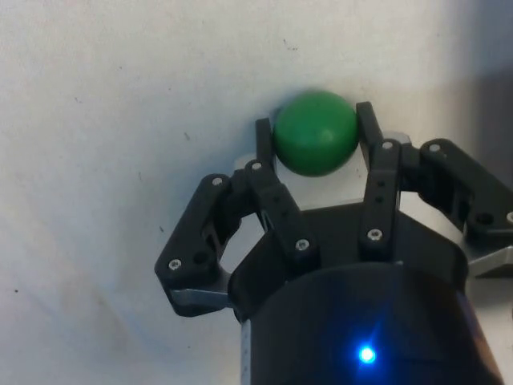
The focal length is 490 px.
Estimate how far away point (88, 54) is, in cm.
23.4
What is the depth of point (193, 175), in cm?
28.3
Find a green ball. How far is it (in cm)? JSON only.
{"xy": [316, 128], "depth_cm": 22.8}
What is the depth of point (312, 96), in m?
0.238
